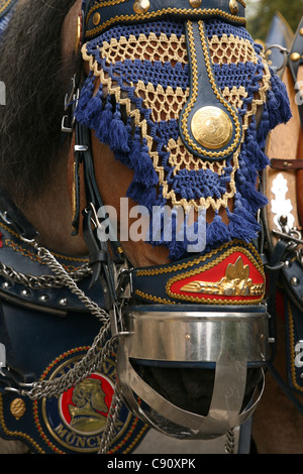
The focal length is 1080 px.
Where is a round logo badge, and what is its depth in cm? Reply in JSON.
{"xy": [85, 413], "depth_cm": 205.5}
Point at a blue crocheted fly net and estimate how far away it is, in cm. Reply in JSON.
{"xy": [161, 116], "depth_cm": 162.1}
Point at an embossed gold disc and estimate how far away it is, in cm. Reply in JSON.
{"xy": [211, 127], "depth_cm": 160.7}
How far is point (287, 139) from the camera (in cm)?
204.7
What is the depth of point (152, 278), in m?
1.630
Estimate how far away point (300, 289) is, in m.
1.946
